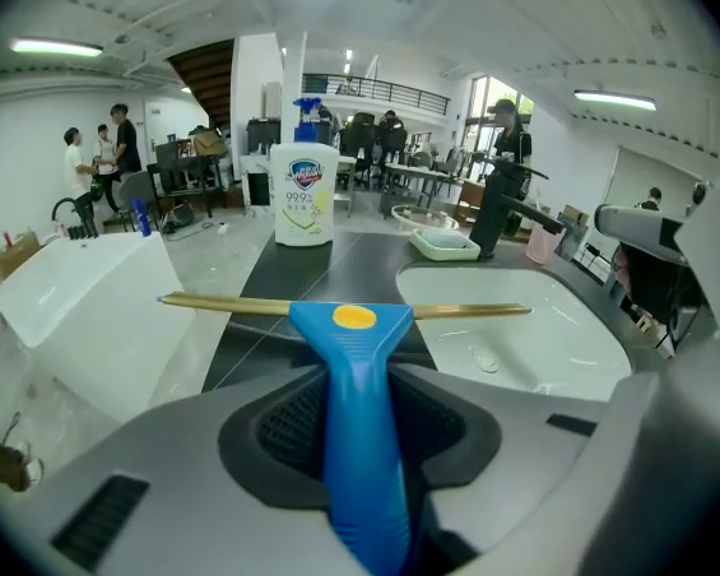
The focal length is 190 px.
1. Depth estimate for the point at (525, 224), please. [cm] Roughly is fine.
336 cm
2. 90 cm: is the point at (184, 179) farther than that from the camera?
Yes
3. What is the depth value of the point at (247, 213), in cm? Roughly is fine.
245 cm
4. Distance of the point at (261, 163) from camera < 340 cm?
Yes
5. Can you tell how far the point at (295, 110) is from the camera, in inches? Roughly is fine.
79 in
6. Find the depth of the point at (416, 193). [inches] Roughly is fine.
125 in
